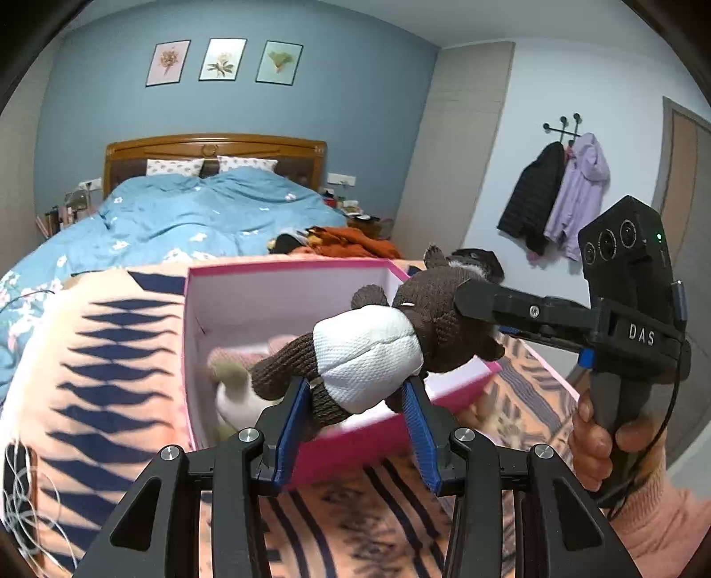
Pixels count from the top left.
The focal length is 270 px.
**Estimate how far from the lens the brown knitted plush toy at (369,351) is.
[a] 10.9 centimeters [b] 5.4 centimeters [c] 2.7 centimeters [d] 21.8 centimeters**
[a] 10.9 centimeters

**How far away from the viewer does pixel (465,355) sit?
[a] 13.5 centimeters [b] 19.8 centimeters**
[a] 13.5 centimeters

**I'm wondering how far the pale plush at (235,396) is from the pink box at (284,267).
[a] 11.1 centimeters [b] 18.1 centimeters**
[b] 18.1 centimeters

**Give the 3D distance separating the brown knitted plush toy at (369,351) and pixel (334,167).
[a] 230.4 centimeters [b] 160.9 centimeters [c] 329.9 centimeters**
[a] 230.4 centimeters

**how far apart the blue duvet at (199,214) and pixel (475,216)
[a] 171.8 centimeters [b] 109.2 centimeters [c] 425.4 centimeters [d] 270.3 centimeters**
[a] 171.8 centimeters

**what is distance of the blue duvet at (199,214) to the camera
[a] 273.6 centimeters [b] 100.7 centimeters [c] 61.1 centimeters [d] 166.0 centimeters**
[b] 100.7 centimeters

